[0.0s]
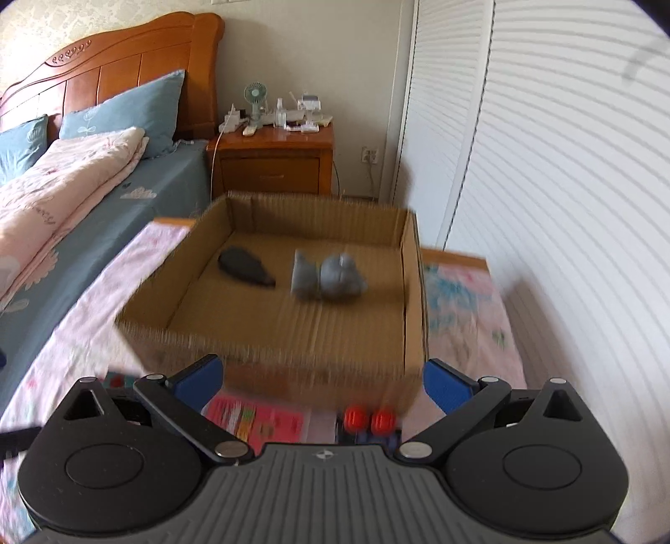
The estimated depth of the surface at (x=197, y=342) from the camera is 8.2 inches.
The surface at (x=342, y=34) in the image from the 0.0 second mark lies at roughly 40.5 inches from the camera.
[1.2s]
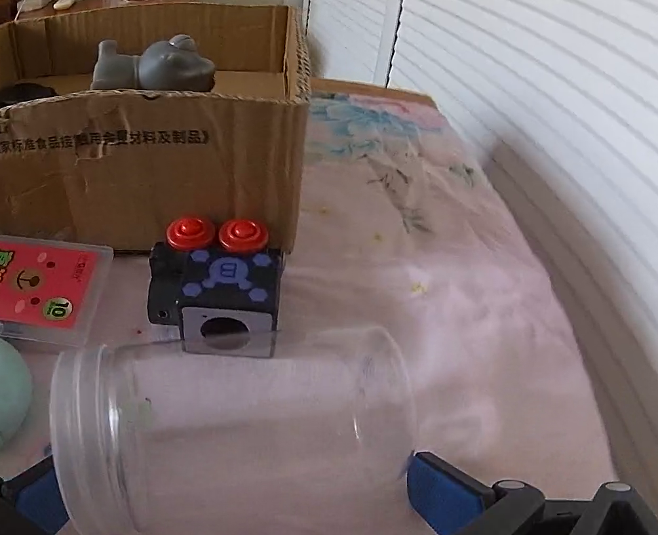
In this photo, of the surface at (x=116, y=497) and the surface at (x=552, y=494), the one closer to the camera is the surface at (x=116, y=497).
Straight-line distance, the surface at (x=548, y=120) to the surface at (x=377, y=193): 9.6 inches.
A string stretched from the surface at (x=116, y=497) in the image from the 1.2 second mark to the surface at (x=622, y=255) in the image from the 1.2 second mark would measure 14.7 inches.
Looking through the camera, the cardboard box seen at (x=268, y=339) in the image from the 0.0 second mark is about 11.4 inches away.
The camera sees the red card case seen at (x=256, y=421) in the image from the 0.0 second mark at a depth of 9.0 inches.
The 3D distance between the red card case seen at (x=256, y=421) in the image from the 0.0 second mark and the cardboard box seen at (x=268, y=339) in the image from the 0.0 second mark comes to 3.3 inches.
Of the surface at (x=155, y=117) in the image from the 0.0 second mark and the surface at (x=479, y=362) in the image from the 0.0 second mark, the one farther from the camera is the surface at (x=155, y=117) in the image from the 0.0 second mark.
